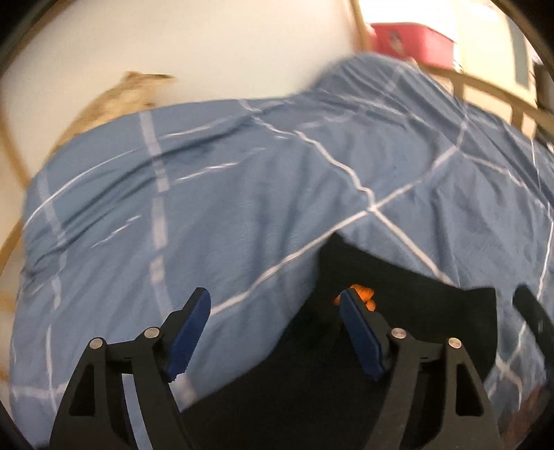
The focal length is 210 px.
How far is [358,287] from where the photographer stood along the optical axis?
19.8 centimetres

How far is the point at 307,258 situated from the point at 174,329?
18.4 cm

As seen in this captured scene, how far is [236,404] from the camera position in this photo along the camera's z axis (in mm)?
139

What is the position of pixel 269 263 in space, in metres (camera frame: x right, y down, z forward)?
(-0.006, 0.032, 0.234)

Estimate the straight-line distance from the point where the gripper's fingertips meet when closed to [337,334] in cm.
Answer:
8.7

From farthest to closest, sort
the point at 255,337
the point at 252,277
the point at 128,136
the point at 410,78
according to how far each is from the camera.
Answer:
the point at 410,78 > the point at 128,136 > the point at 252,277 > the point at 255,337

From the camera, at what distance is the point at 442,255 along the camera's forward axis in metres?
0.20

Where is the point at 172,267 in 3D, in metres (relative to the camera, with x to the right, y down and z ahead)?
(-0.131, 0.041, 0.248)

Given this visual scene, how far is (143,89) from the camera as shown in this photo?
1.270 ft

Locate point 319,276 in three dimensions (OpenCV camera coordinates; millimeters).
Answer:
(46, 43, 216)

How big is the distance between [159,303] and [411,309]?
0.906ft

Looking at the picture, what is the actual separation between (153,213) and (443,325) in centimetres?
43.3

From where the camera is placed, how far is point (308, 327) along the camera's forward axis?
7.11 inches

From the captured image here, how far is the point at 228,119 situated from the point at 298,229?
48.0 centimetres

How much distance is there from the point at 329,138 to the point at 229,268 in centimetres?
32.9

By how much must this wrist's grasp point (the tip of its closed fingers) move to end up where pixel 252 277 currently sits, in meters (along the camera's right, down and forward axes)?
(-0.024, 0.011, 0.099)

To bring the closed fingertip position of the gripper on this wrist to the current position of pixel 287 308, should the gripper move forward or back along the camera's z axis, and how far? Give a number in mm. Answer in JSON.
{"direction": "forward", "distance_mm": 76}

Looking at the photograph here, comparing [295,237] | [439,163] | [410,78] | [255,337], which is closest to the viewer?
[255,337]

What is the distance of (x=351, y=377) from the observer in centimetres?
14.1

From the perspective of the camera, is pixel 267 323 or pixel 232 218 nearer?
pixel 267 323

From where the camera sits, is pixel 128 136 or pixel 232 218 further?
pixel 128 136

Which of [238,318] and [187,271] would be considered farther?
[187,271]

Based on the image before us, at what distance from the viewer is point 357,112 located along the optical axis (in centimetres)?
49.0

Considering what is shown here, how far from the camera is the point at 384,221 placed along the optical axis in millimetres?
261

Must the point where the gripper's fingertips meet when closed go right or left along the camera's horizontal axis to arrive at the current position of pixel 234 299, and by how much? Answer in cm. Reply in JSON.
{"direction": "left", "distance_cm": 4.3}

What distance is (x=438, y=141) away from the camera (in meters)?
0.33

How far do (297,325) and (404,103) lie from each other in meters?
0.67
